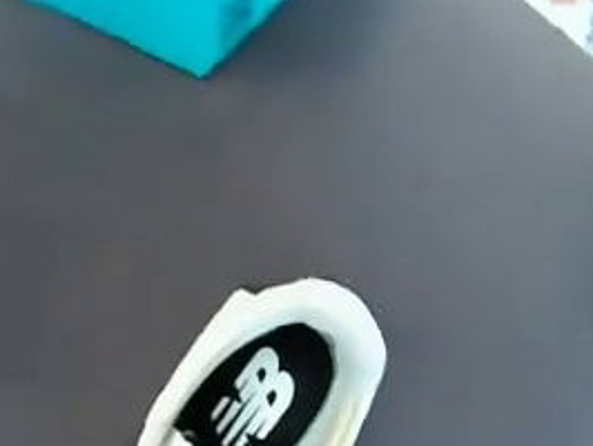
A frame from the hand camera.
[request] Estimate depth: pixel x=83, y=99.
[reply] 29.5 centimetres.
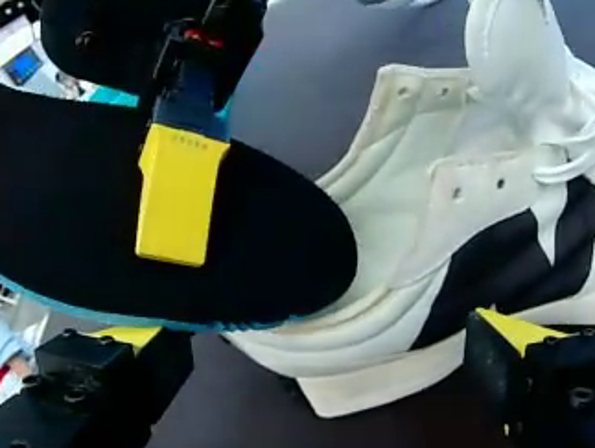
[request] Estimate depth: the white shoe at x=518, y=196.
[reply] 11.3 centimetres.
